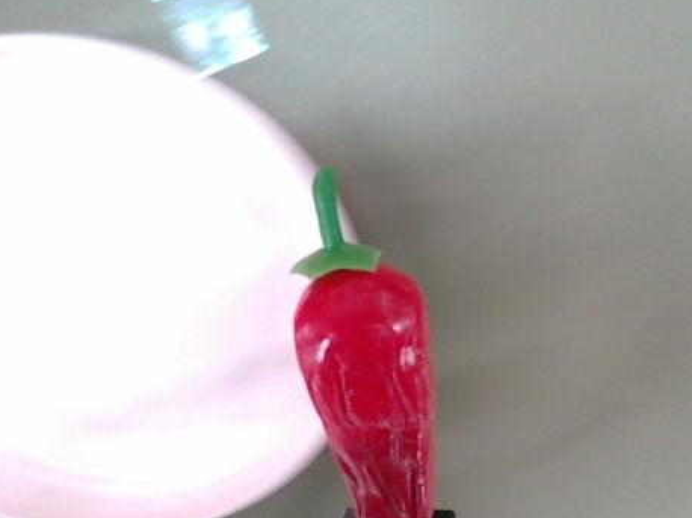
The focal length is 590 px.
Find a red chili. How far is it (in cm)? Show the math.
Position in the image: (360, 316)
Edges: (325, 428), (433, 411)
Size in the image = sqrt((433 - 325)^2 + (428 - 411)^2) = 109 px
Real size: about 2.6 cm
Depth = focal length * real size / size in the image = 590 * 2.6 / 109 = 14.1 cm
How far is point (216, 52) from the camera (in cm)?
21.4
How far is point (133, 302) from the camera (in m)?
0.237
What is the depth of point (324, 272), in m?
0.144
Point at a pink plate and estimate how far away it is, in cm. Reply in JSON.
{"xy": [132, 218], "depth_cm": 22.5}
